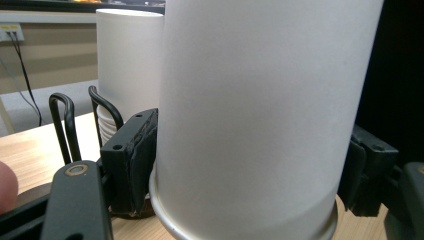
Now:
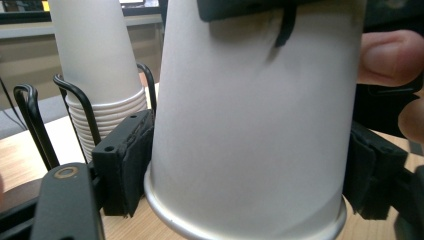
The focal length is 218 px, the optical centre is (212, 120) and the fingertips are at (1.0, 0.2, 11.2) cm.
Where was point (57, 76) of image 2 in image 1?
[92, 88]
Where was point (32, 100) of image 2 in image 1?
[69, 114]
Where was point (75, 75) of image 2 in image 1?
[111, 91]
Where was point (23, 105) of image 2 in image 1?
[57, 114]
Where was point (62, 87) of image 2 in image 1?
[95, 101]
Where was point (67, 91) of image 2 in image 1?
[100, 105]
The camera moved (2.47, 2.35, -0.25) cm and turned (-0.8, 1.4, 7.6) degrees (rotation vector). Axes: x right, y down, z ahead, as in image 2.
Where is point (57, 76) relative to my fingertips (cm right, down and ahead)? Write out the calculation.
Same point in image 1: (92, 88)
Lens distortion: small
Corrected for the turn = (92, 88) rotated by (0.8, -1.4, -7.6) degrees = (81, 101)
Disparity in y = 101 - 76 = 25 px
Pixels from centre = 101 - 120 = -19 px
Depth = (focal length · move down - pixels from centre · move ahead) / disparity = (218 · 2.35 - (-19) · (-0.25)) / 25 = (512.3 - 4.75) / 25 = 507.55 / 25 = 20.3 cm
Right of the camera ≈ -14.6 cm
Down from the camera ≈ -4.1 cm
Offset = (right, down, depth) - fingertips = (-14.6, -4.1, 20.3) - (1.0, 0.2, 11.2) = (-15.6, -4.3, 9.1) cm
Between the fingers? no
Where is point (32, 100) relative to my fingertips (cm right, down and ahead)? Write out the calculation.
Same point in image 1: (69, 114)
Lens distortion: small
Corrected for the turn = (69, 114) rotated by (0.8, -1.4, -7.6) degrees = (62, 130)
Disparity in x = 62 - 32 = 30 px
Pixels from centre = 62 - 212 = -150 px
Depth = (focal length · move right - pixels from centre · move ahead) / disparity = (218 · 2.47 - (-150) · (-0.25)) / 30 = (538.46 - 37.5) / 30 = 500.96 / 30 = 16.7 cm
Right of the camera = (x - centre x) · depth / focal length = (32 - 212) · 16.7 / 218 = -13.8 cm
Down from the camera = (y - centre y) · depth / focal length = (100 - 120) · 16.7 / 218 = -1.5 cm
Offset = (right, down, depth) - fingertips = (-13.8, -1.5, 16.7) - (1.0, 0.2, 11.2) = (-14.8, -1.7, 5.5) cm
Between the fingers? no
